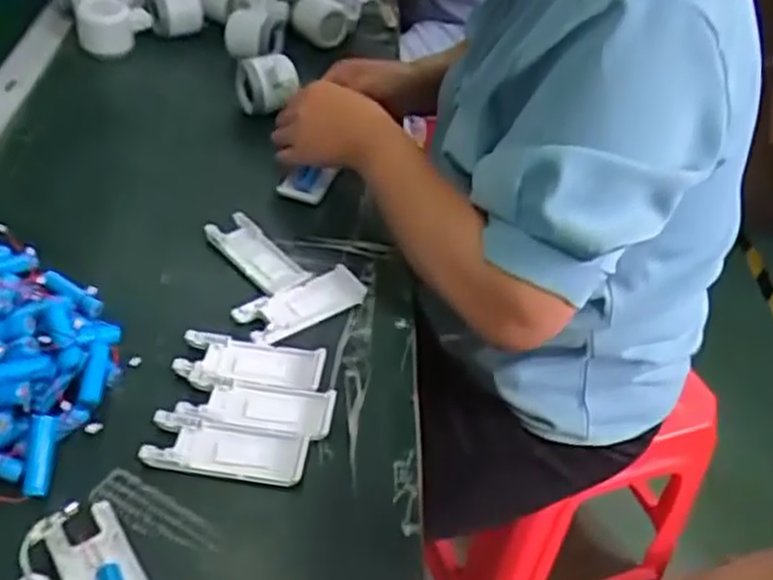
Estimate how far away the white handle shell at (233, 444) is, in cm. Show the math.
Edge pixels: (140, 447), (302, 476)
Physical size ≈ 10.8 cm
Size in pixels = √((302 - 140)² + (476 - 447)²) = 165 px
Focal length ≈ 770 px
Depth = focal length · physical size / size in pixels = 770 · 10.8 / 165 = 50.4 cm
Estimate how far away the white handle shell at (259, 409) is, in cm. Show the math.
Edge pixels: (198, 409), (332, 415)
Physical size ≈ 9.2 cm
Size in pixels = √((332 - 198)² + (415 - 409)²) = 134 px
Depth = focal length · physical size / size in pixels = 770 · 9.2 / 134 = 52.9 cm
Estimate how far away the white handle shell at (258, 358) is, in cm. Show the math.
Edge pixels: (174, 359), (321, 379)
Physical size ≈ 10.6 cm
Size in pixels = √((321 - 174)² + (379 - 359)²) = 148 px
Depth = focal length · physical size / size in pixels = 770 · 10.6 / 148 = 55.1 cm
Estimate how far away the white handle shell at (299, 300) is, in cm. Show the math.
Edge pixels: (250, 336), (366, 287)
Physical size ≈ 9.8 cm
Size in pixels = √((366 - 250)² + (336 - 287)²) = 126 px
Depth = focal length · physical size / size in pixels = 770 · 9.8 / 126 = 59.9 cm
